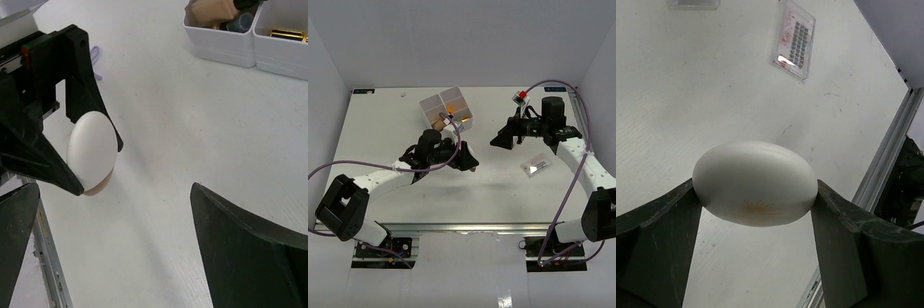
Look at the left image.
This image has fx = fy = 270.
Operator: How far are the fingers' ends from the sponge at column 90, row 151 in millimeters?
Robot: ~91 millimetres
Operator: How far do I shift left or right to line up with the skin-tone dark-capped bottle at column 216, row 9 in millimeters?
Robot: 112 millimetres right
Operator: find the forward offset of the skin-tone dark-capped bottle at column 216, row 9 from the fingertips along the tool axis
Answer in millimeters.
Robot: ~257 millimetres
